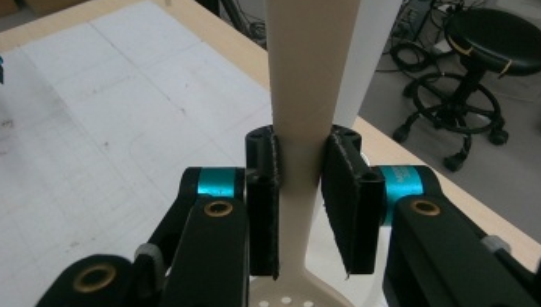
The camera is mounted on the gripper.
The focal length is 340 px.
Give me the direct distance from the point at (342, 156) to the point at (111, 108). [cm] Measured point to point, the point at (342, 156) and the point at (111, 108) are 50.3 cm apart.
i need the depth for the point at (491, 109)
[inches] The point at (491, 109) sits 56.4 in from the camera.
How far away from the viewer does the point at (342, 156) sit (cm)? The estimated depth of the point at (342, 156) from the camera is 8.6 cm.
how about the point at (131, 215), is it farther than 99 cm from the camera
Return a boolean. False
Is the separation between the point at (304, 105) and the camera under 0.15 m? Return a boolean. True
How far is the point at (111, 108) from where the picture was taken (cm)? In this image, the depth of the point at (111, 108) is roughly 51.0 cm.
